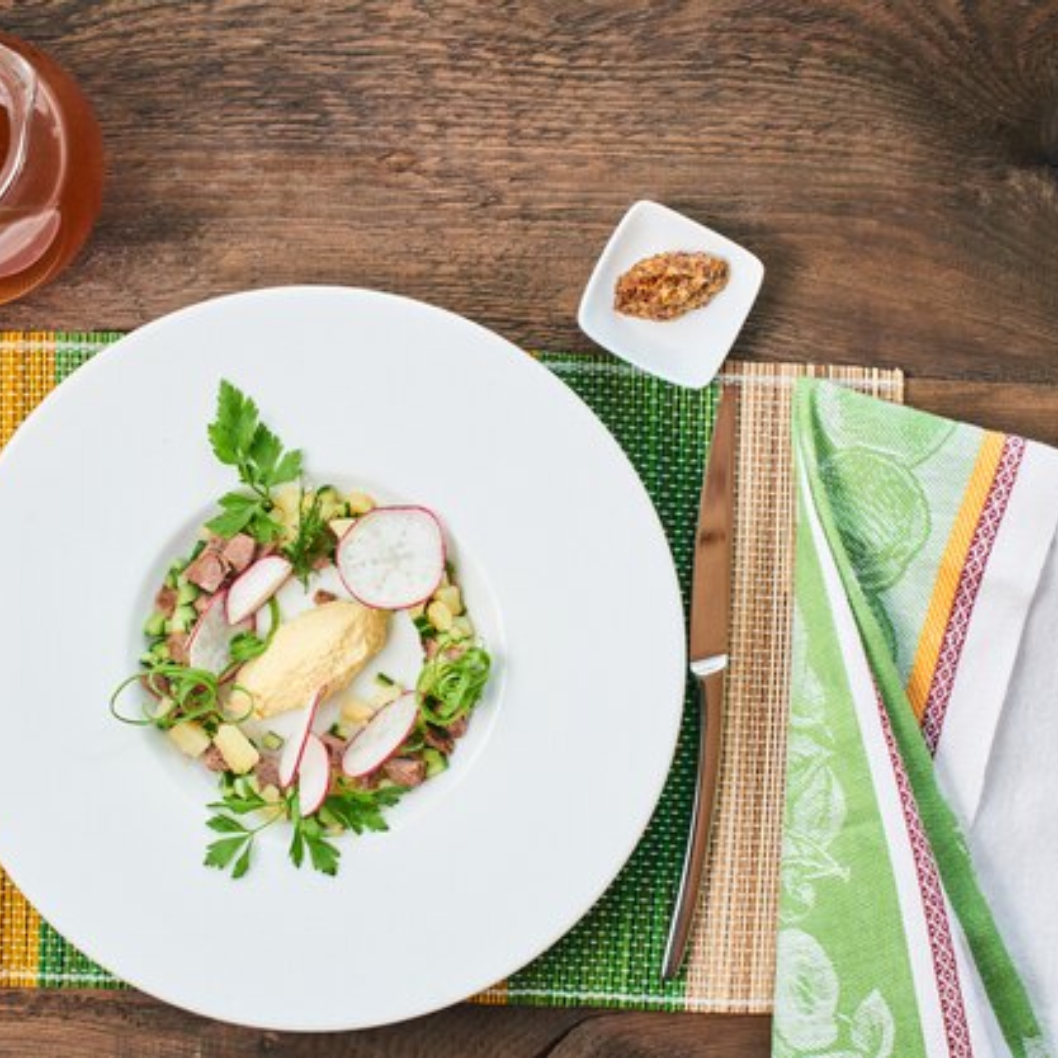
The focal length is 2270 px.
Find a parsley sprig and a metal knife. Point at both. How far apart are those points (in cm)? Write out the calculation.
Parsley sprig: pixel (305, 825), depth ≈ 83.3 cm
Metal knife: pixel (706, 660), depth ≈ 85.6 cm
Difference in the image plane ≈ 16.2 cm
Depth difference = 85.6 - 83.3 = 2.3 cm
Straight-line distance = √(difference in the image plane² + depth difference²) = √(16.2² + 2.3²) = 16.4 cm
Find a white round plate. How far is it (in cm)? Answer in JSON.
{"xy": [153, 800], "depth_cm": 84.4}
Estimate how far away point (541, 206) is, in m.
0.879
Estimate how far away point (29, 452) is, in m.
0.826
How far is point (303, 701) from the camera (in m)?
0.845
